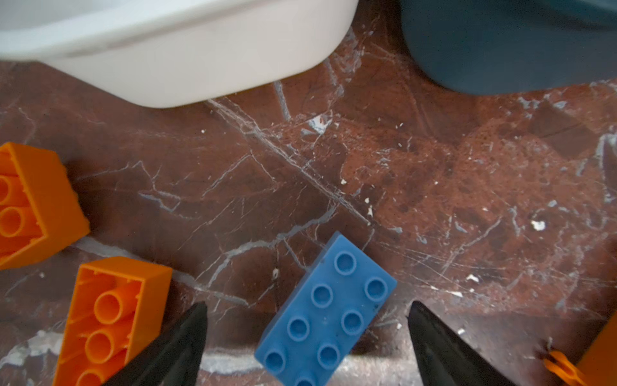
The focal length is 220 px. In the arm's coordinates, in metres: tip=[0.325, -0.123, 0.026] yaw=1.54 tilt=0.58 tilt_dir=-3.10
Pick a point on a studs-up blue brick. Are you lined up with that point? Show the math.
Studs-up blue brick: pixel (325, 314)
Spot straight below the gripper: (305, 317)
Gap right in the image: about 0.008 m
Gap up in the image: about 0.001 m
Image right, in the arm's axes = (cos(yaw), sin(yaw)) = (cos(1.54), sin(1.54)) = (0.031, 1.000)
Image up, in the arm's axes = (-sin(yaw), cos(yaw)) = (-1.000, 0.031)
Move = gap right * image right + gap up * image up = 0.008 * (0.031, 1.000) + 0.001 * (-1.000, 0.031) = (-0.001, 0.008) m
Target = tip + move = (0.325, -0.123) + (-0.001, 0.008) = (0.324, -0.115) m
Distance to move = sqrt((-0.001)^2 + 0.008^2) = 0.008 m
Lined up (within 0.02 m)? 0.008 < 0.02, so yes
